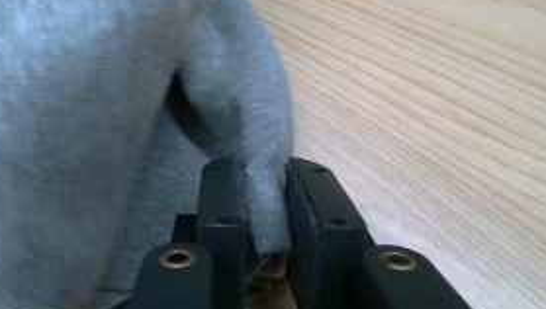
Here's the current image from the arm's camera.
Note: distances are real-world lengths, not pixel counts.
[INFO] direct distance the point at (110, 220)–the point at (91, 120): 2.5 cm
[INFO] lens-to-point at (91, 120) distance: 10.0 cm
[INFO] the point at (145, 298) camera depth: 5.9 cm
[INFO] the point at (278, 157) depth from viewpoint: 10.6 cm
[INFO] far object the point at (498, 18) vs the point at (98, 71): the point at (498, 18)
